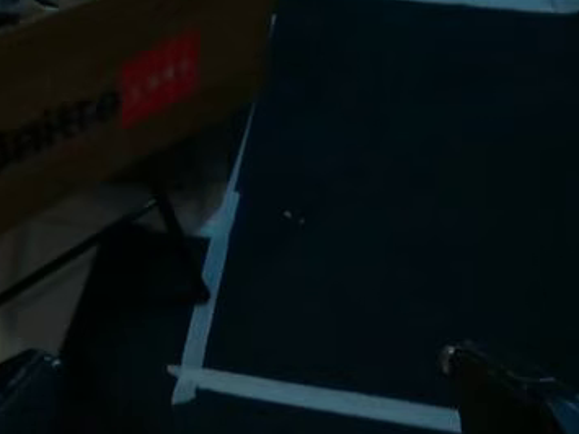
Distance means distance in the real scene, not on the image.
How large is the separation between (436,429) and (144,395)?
0.39m

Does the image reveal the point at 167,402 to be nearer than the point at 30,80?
No

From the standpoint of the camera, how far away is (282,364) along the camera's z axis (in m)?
0.94

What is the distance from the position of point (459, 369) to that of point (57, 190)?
20.92 inches

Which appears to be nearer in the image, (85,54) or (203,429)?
(85,54)

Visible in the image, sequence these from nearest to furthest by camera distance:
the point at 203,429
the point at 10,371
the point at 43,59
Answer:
the point at 10,371
the point at 43,59
the point at 203,429

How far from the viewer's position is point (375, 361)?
3.173 ft

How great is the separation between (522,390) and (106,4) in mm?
494

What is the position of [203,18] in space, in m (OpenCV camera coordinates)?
(-0.078, -0.175, 0.609)

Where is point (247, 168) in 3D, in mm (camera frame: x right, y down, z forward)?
(-80, -88, 1255)

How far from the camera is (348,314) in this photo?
40.45 inches

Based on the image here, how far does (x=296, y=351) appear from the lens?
3.162ft

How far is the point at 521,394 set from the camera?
0.09 metres

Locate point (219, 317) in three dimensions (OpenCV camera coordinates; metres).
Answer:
(-0.105, 0.150, 0.995)

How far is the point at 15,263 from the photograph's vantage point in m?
1.03

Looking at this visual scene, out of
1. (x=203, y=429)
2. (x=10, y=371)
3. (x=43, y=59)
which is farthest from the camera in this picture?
(x=203, y=429)

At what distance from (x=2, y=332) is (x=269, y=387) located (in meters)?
0.40

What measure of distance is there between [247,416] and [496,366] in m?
0.82

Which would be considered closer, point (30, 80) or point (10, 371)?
point (10, 371)

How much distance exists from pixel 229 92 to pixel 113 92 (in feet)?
0.53

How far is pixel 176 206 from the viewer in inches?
46.14

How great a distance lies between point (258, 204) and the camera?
1.19 m

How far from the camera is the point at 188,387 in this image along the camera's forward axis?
0.90 m
